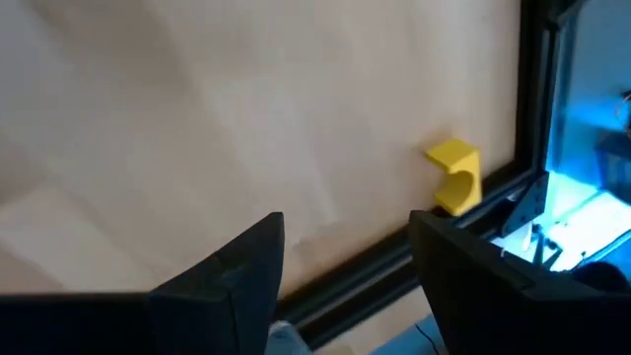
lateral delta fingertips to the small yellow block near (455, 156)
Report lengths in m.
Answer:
0.109 meters right.
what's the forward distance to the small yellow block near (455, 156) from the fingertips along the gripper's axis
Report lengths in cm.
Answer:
About 16.7 centimeters.
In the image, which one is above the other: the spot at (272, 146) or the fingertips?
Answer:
The spot at (272, 146).
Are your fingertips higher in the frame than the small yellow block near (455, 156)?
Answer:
No.
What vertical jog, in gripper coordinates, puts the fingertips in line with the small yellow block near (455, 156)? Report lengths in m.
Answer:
0.023 meters down.
